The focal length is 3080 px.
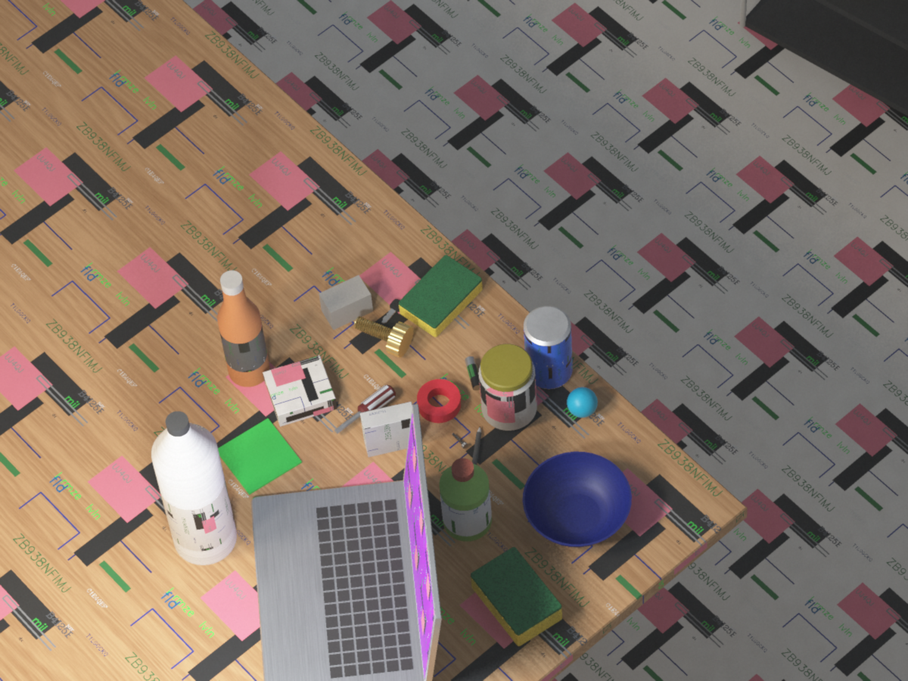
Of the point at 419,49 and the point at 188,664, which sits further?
the point at 419,49

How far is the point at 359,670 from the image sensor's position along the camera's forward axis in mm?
4123

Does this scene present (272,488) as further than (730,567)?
No

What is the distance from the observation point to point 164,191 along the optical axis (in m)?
4.581

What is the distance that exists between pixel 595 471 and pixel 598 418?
4.05 inches

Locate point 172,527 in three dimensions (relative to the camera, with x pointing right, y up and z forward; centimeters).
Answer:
(-38.3, -25.4, 418.1)

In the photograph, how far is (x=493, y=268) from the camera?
5.434 metres

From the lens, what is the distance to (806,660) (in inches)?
196.47

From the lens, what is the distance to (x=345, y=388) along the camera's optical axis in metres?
4.378

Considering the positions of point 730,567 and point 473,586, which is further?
point 730,567

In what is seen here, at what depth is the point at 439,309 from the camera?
4.407 m

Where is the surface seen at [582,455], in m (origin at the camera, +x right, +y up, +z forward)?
(0.177, -0.158, 4.249)

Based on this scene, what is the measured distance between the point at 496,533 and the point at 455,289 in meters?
0.391

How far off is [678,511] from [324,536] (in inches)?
19.20

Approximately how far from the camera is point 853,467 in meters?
5.180

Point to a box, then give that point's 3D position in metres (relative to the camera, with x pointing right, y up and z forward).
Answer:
(386, 428), at (-0.094, -0.122, 4.262)

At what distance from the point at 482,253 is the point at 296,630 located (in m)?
1.428

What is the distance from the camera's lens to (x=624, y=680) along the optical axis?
4.988 meters
